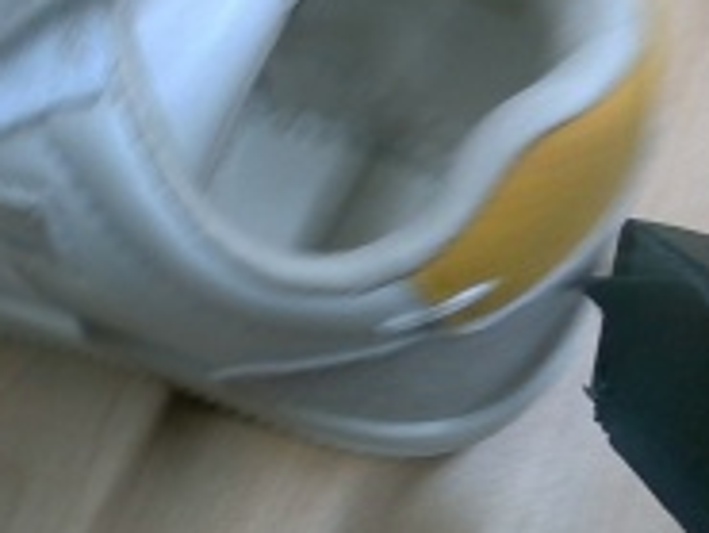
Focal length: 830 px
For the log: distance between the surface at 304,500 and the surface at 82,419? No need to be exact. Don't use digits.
four centimetres
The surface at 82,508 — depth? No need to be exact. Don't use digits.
twelve centimetres
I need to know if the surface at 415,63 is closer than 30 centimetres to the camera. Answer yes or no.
yes
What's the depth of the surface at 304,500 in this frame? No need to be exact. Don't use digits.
thirteen centimetres
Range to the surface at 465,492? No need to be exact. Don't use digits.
fourteen centimetres
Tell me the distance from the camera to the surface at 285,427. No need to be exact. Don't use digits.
thirteen centimetres
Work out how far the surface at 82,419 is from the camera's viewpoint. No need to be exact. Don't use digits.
thirteen centimetres
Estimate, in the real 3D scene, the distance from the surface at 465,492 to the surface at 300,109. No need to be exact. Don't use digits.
seven centimetres
